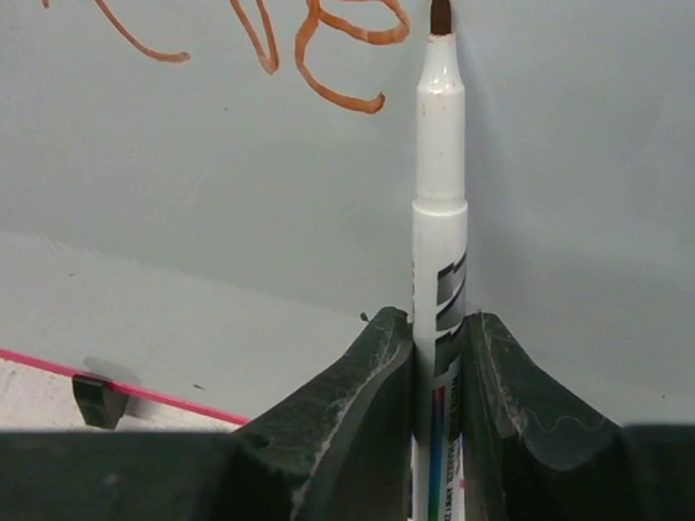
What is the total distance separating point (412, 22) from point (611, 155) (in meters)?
0.041

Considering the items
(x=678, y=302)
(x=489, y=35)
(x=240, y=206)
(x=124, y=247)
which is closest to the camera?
(x=489, y=35)

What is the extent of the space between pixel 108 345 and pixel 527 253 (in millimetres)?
179

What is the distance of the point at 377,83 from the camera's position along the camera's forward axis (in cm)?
11.4

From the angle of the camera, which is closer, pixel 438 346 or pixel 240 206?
pixel 438 346

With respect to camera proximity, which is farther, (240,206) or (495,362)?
(240,206)

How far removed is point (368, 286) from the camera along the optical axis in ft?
0.547

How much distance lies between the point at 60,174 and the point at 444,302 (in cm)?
11.2

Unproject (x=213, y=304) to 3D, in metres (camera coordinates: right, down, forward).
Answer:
(-0.040, 0.013, 0.202)

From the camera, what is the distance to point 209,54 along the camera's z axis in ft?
0.403

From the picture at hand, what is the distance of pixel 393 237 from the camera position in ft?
0.482

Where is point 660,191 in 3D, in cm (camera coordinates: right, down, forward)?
(5.7, -1.2, 10.7)

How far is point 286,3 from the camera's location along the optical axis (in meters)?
0.108

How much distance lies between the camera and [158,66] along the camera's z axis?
0.130 metres

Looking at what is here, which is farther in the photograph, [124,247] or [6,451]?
[124,247]

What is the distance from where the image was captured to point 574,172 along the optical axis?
0.362 ft

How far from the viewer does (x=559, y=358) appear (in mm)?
160

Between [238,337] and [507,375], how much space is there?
0.134 metres

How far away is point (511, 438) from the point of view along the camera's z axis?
0.070 metres

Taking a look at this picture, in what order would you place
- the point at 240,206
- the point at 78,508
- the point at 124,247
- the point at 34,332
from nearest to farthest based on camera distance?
the point at 78,508 → the point at 240,206 → the point at 124,247 → the point at 34,332

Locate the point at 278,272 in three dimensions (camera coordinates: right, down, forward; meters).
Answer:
(-0.018, 0.003, 0.175)

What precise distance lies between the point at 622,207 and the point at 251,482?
0.097 m

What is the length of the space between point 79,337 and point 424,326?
182 mm
